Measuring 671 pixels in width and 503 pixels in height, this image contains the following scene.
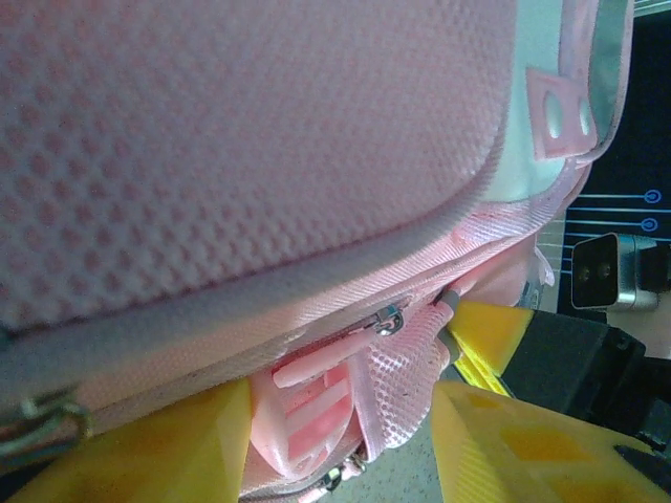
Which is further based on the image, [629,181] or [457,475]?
[629,181]

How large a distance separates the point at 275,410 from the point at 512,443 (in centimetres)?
5.1

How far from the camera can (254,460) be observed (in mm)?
101

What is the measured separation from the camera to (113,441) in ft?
0.209

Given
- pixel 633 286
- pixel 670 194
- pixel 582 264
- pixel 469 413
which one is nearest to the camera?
pixel 469 413

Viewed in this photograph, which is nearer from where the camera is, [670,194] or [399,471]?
[399,471]

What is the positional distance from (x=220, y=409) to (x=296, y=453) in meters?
0.038

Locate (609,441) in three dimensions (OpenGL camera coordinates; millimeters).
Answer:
(44, -30, -64)

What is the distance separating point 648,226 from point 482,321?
19.00 inches

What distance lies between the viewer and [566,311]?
1.910 ft

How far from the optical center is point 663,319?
0.207m

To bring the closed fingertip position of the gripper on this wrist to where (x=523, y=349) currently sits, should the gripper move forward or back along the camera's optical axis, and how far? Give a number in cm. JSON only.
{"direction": "forward", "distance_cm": 8.9}

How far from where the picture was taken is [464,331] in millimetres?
196

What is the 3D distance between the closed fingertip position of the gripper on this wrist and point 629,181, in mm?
608

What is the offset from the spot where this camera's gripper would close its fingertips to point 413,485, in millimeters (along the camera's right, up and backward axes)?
(47, -110, -155)

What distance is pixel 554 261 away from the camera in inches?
20.66

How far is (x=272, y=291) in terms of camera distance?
2.60 inches

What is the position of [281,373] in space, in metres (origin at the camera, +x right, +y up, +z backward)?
(-0.013, -0.029, -0.096)

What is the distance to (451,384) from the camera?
8.5 cm

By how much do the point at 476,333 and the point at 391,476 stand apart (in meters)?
0.097

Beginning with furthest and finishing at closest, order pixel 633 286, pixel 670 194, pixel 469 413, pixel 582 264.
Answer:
pixel 670 194, pixel 582 264, pixel 633 286, pixel 469 413

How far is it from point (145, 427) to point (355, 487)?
0.519 ft

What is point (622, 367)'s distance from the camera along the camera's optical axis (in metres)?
0.181

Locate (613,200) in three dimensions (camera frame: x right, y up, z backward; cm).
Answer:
(38.0, 6.9, -55.2)

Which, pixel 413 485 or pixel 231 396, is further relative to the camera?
pixel 413 485

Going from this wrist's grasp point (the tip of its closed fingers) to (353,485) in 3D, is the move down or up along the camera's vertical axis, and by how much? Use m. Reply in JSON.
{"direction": "down", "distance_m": 0.078}

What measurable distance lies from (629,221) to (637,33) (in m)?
0.245
